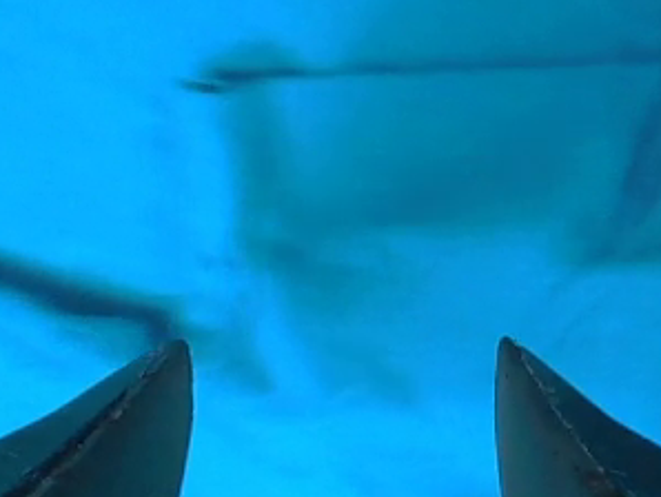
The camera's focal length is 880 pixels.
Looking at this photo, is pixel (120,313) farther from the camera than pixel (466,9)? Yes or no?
yes
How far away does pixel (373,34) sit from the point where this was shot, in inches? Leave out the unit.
6.1
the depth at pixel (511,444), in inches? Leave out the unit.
5.0
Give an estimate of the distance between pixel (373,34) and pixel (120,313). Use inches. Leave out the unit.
3.5
